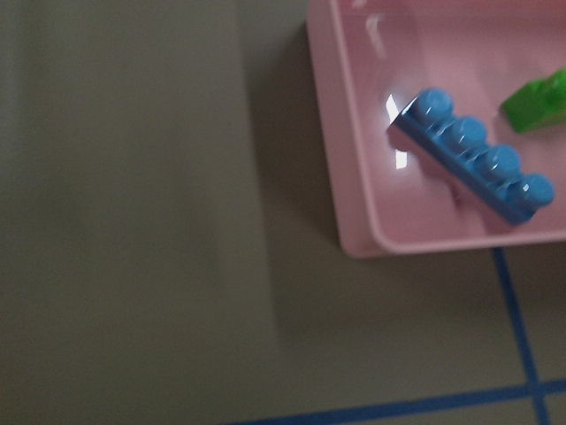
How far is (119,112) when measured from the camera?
0.32 m

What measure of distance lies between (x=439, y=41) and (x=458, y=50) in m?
0.02

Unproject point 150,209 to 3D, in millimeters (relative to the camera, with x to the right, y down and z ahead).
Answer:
(-98, -4, 304)

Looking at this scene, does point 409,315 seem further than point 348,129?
Yes

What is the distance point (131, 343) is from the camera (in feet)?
0.92

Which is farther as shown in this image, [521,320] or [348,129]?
[521,320]

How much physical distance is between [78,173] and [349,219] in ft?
0.66

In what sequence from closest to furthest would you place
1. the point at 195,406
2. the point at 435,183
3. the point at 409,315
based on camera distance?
the point at 195,406
the point at 409,315
the point at 435,183

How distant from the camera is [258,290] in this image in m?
0.30

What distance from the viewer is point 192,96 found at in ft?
1.08

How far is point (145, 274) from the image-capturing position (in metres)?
0.29

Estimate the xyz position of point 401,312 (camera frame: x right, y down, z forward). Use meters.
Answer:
(0.087, 0.071, 0.301)

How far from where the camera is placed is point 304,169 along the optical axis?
0.32 meters

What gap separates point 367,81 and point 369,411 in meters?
0.25

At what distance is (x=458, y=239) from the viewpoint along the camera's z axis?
0.32 m

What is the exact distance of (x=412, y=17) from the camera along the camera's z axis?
356 millimetres

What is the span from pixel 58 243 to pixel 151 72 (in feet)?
0.49

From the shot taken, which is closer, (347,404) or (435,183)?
(347,404)

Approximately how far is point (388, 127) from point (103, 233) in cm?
23.4

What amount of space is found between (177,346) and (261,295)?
6.7cm

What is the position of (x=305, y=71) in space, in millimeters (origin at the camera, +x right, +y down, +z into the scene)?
(18, -119, 341)

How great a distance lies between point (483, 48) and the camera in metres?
0.35

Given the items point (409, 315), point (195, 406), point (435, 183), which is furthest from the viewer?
point (435, 183)
